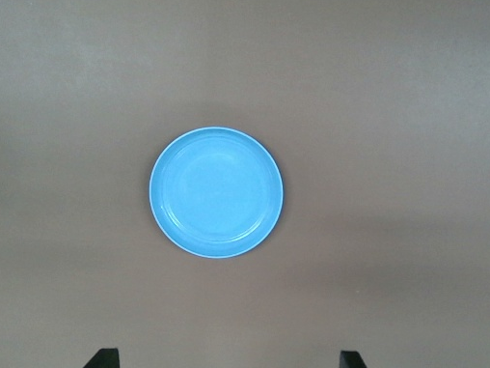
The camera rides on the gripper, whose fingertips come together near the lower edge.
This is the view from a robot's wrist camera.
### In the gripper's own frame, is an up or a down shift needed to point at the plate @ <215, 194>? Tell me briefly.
Go up.

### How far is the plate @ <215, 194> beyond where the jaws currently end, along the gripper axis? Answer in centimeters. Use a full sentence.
The forward distance from the fingertips along the gripper's axis to the plate @ <215, 194> is 42.2 cm.

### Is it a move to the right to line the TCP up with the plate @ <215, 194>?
No

